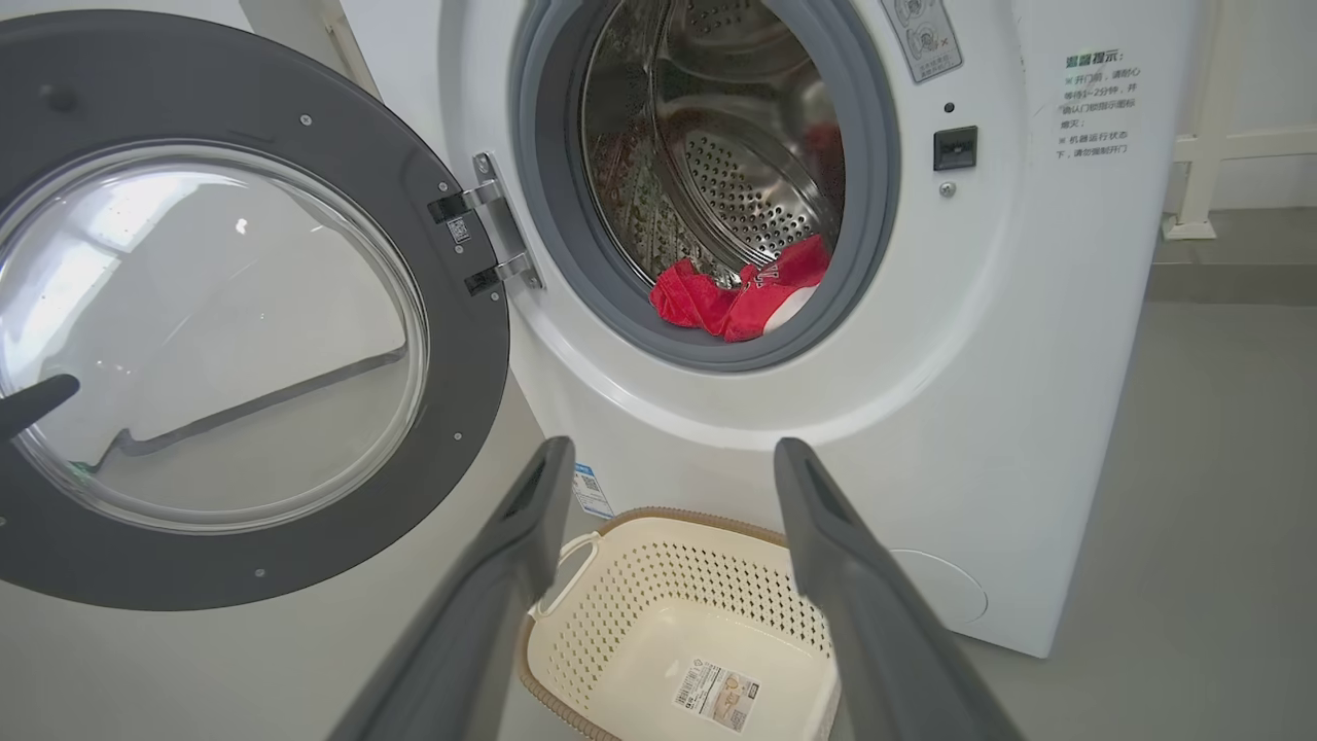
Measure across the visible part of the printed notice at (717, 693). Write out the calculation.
Actual span: about 7.2 cm
Edge pixels: (684, 678), (752, 709)
Apparent span = sqrt((752 - 684)^2 + (709 - 678)^2) = 75 px
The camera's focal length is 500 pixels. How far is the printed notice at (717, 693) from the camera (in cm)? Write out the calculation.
Depth = focal length * actual span / apparent span = 500 * 7.2 / 75 = 48.0 cm
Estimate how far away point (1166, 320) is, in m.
0.730
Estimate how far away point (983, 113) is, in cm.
25.3
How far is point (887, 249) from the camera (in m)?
0.321
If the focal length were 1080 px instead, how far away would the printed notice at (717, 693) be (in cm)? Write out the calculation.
Depth = focal length * actual span / apparent span = 1080 * 7.2 / 75 = 103.7 cm
